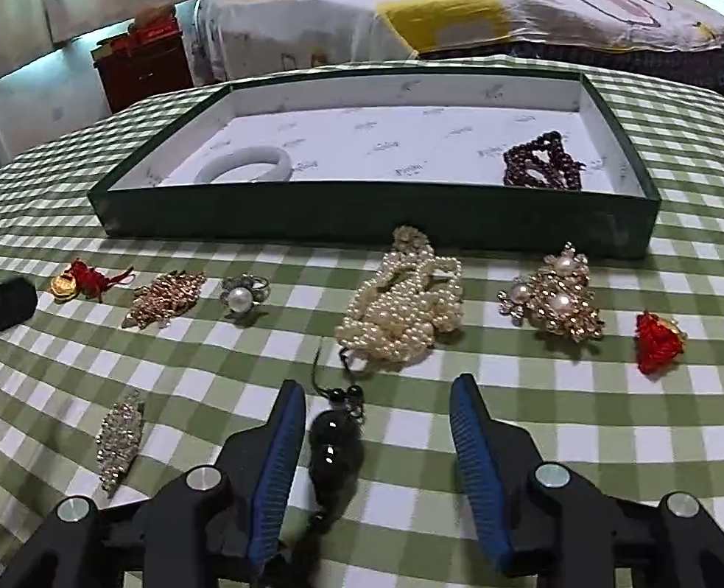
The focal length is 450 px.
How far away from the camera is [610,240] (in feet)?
0.610

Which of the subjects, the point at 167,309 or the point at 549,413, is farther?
the point at 167,309

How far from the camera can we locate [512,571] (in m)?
0.064

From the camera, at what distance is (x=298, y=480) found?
0.137 m

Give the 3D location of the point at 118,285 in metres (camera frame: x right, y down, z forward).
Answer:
(-0.139, -0.004, 0.231)

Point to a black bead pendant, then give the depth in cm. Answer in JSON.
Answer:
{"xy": [331, 457], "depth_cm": 12.9}

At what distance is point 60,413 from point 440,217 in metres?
0.197

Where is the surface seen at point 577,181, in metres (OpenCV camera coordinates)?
(0.124, -0.064, 0.234)

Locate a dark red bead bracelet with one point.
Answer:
[540,166]

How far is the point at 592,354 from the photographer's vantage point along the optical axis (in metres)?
0.156

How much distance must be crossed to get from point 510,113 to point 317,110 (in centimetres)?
17.4

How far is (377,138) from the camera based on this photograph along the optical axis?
0.320m

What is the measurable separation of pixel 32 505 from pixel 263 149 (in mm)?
269

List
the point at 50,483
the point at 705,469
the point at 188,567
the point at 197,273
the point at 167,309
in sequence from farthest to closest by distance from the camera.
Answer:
the point at 197,273
the point at 167,309
the point at 50,483
the point at 705,469
the point at 188,567

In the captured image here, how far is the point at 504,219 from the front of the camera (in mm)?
193

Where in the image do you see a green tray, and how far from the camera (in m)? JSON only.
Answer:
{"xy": [374, 220], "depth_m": 0.213}

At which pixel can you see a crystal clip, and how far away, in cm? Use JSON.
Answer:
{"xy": [119, 438], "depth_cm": 14.8}

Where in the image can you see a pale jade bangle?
(242, 159)

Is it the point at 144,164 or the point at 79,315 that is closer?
the point at 79,315

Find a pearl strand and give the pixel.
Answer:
(400,317)

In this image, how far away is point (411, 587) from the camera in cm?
10.6

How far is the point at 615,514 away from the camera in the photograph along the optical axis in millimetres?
68

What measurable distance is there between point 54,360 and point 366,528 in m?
0.177
